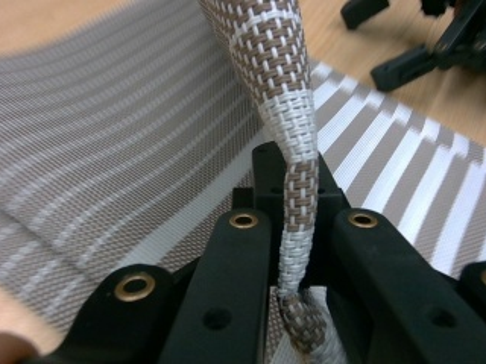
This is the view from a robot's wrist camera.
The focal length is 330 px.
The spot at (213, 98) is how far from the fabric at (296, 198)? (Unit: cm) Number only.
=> 15.7
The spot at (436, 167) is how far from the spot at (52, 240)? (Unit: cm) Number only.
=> 23.2
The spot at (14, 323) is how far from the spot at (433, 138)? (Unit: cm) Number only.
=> 27.4
